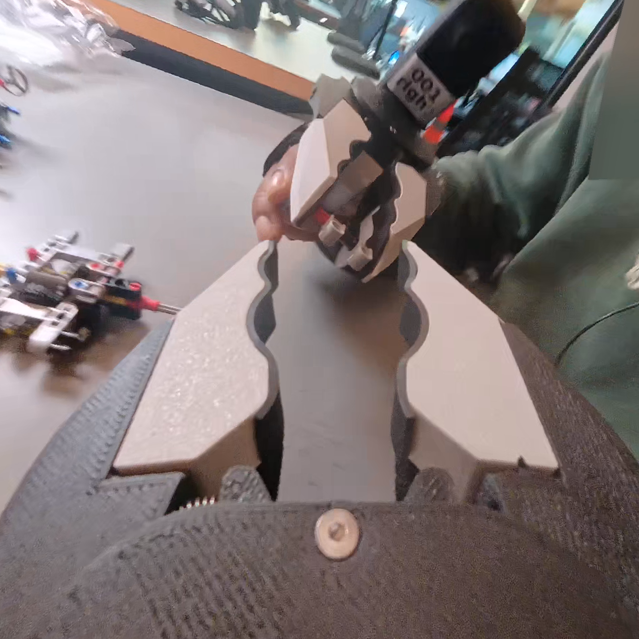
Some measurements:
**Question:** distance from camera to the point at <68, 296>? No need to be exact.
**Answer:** 20 cm

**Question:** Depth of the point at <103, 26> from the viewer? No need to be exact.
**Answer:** 44 cm

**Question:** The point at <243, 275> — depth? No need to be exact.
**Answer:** 11 cm

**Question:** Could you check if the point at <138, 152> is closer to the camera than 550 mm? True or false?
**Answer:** true

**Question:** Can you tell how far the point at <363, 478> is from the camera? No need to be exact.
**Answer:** 21 cm

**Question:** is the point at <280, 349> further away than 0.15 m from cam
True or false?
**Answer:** true

